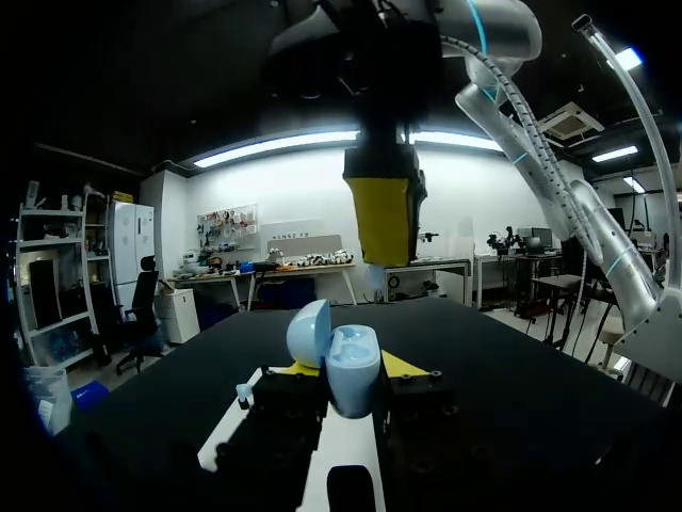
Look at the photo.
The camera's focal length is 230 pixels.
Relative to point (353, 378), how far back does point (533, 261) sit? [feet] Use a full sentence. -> The depth of point (533, 261) exceeds that of point (353, 378) by 7.9 feet.
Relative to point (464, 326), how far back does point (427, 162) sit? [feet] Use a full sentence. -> The depth of point (427, 162) exceeds that of point (464, 326) by 8.5 feet.
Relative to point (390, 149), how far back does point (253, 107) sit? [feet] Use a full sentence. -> The depth of point (253, 107) exceeds that of point (390, 149) by 7.6 feet.
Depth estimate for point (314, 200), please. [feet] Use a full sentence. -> The estimated depth of point (314, 200) from the camera is 10.0 feet.
